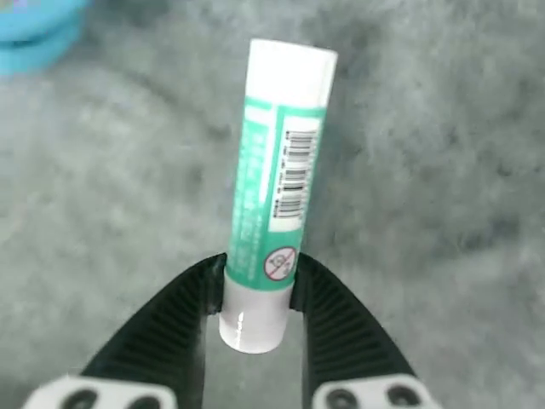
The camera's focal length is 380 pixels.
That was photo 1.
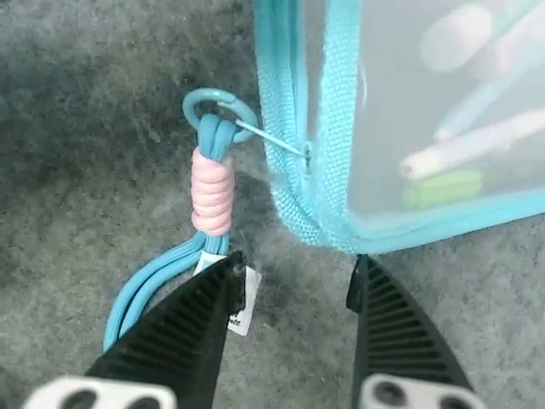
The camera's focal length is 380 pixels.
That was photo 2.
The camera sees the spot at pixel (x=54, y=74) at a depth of 170 mm.
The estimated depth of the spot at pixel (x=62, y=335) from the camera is 169 mm.
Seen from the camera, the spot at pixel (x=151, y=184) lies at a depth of 177 mm.
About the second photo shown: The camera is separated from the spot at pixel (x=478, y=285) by 212 mm.
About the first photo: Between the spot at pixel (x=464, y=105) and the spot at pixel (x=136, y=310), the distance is 142 mm.
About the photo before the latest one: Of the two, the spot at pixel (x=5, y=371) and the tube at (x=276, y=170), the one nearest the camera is the tube at (x=276, y=170).
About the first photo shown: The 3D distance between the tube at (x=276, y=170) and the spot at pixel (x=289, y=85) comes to 20 mm.
